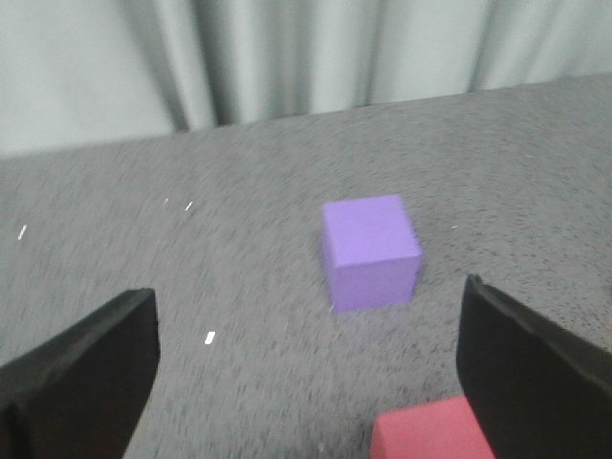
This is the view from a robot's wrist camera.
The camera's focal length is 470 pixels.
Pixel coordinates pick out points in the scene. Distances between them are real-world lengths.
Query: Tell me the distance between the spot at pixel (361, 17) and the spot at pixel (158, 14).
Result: 8.1 in
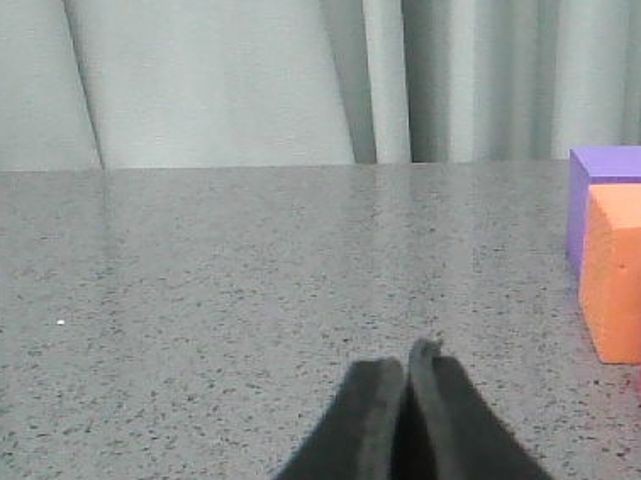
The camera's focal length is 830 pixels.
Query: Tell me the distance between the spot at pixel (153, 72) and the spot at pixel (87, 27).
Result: 2.2 in
